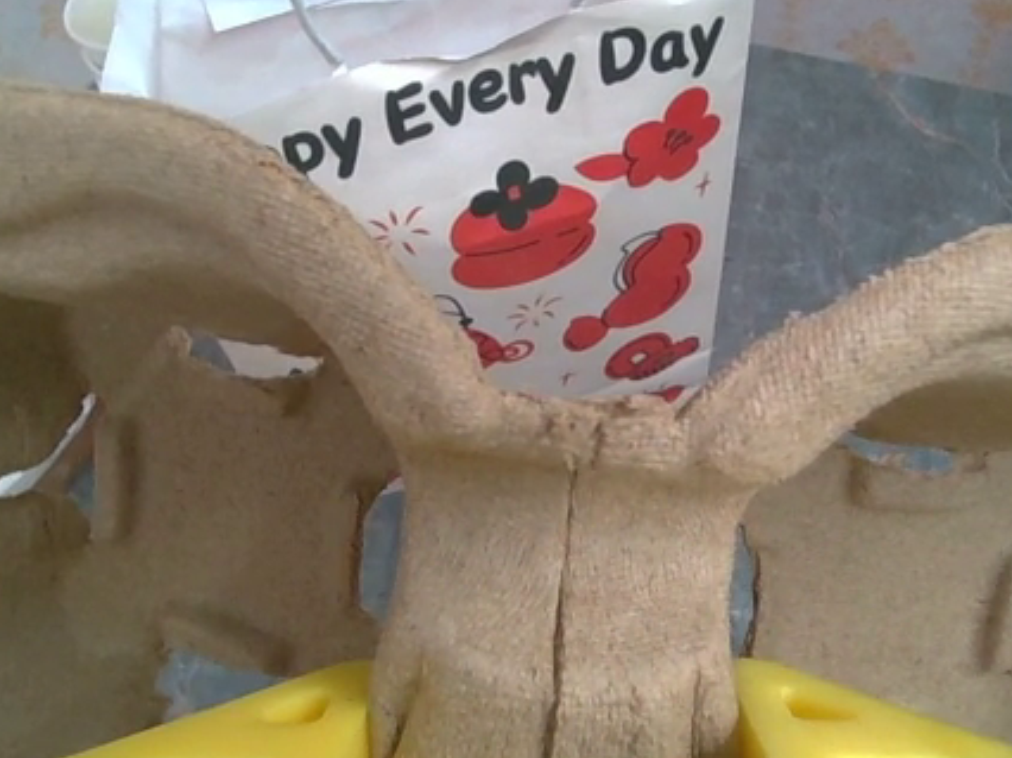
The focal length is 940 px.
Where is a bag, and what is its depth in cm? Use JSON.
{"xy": [540, 165], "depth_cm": 31.8}
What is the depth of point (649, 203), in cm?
34.9
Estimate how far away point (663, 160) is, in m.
0.333
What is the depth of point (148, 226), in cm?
7.2
